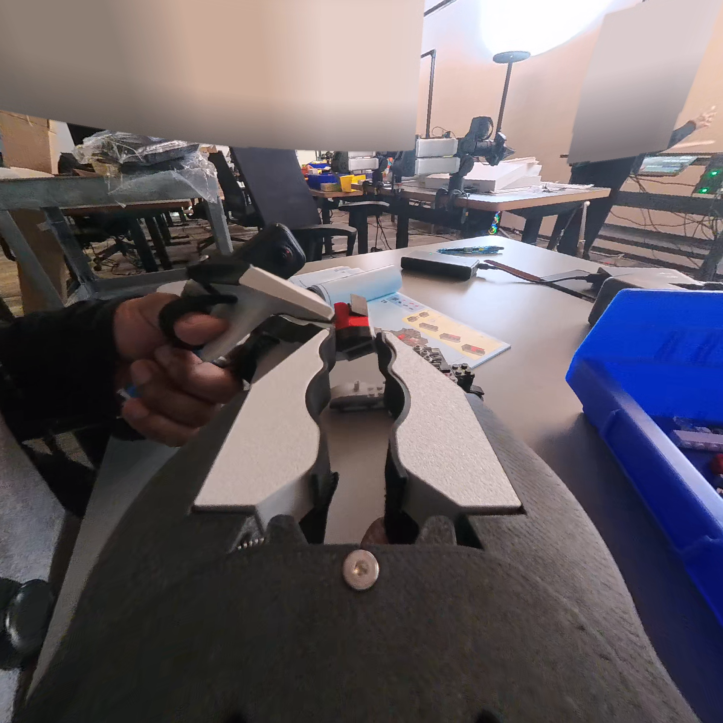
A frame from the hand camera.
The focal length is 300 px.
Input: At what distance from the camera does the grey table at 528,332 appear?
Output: It's 37 centimeters away.
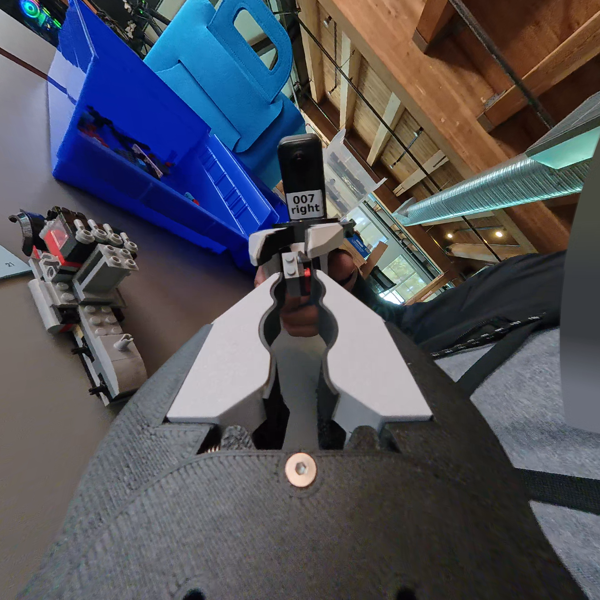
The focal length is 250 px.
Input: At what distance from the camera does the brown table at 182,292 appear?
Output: It's 25 centimeters away.
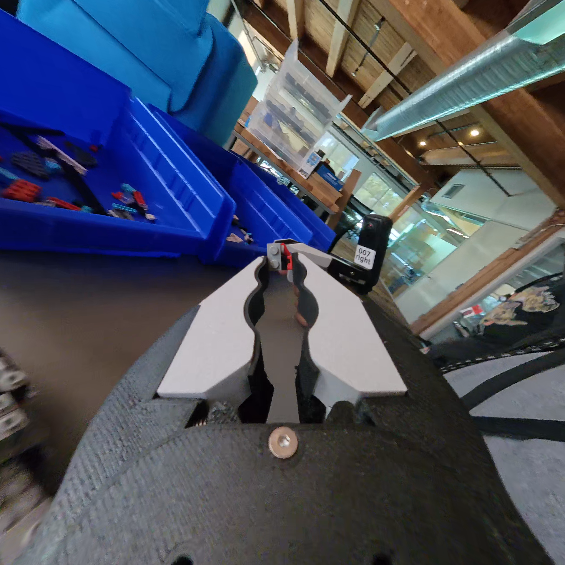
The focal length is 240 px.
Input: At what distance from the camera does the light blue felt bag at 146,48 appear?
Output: It's 39 centimeters away.
